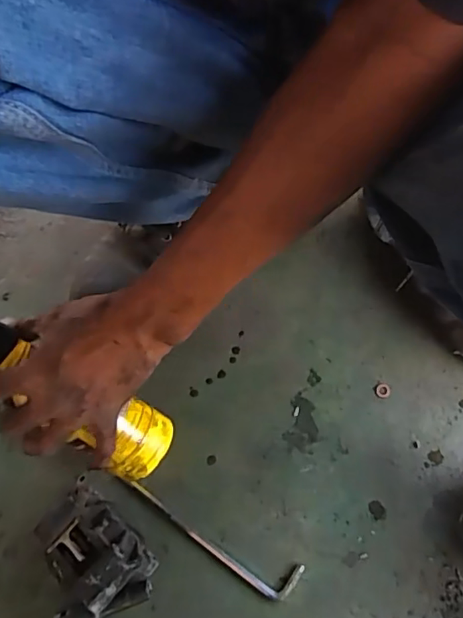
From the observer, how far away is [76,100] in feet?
0.927

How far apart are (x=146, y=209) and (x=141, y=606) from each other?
338 mm

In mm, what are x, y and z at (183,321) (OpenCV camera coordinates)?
(-33, 9, 379)

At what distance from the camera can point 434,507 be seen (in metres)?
0.458

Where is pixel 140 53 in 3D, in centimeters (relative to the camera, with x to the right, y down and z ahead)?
(-5.0, -14.3, 29.4)

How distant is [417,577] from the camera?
440 mm

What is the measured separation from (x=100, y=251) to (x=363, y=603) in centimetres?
41.1

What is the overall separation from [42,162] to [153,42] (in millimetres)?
96

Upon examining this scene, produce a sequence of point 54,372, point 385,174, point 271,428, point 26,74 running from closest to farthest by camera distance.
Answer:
point 26,74
point 385,174
point 54,372
point 271,428

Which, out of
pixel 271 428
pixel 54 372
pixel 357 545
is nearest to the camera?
pixel 54 372

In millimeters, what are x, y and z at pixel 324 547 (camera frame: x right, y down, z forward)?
(84, 211, 458)

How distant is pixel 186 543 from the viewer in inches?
18.82

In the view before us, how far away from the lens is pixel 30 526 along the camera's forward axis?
0.507 metres

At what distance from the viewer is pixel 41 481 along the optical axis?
52.0 cm

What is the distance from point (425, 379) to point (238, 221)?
0.288 m

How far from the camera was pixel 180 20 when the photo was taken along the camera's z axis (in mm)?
298

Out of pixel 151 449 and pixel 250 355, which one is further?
pixel 250 355

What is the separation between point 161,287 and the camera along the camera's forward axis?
1.197 feet

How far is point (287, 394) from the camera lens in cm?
51.5

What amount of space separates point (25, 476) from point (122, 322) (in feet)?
0.779

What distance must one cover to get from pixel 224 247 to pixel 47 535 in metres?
0.290

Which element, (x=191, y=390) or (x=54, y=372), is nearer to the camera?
(x=54, y=372)

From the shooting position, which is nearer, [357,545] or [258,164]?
[258,164]
